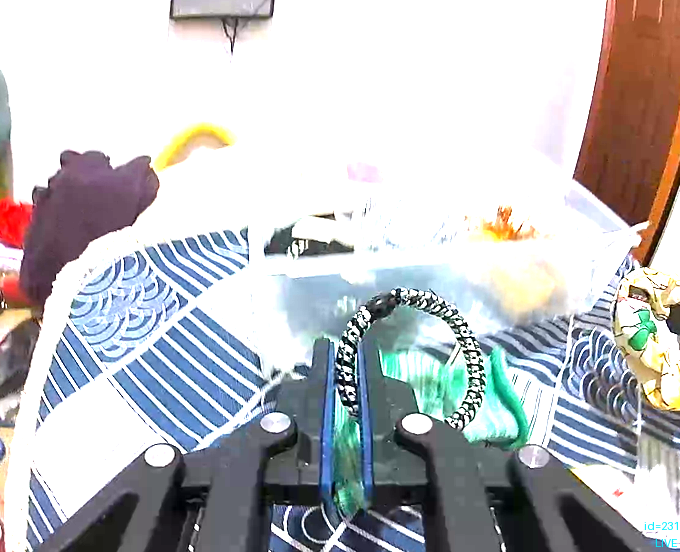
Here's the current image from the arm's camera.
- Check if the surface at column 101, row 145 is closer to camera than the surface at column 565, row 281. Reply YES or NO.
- NO
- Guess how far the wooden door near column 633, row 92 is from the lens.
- 1.40 meters
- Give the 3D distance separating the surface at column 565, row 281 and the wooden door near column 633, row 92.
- 2.13 meters
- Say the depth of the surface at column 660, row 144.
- 1.31 meters
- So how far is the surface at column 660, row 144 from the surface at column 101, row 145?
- 2.63 meters
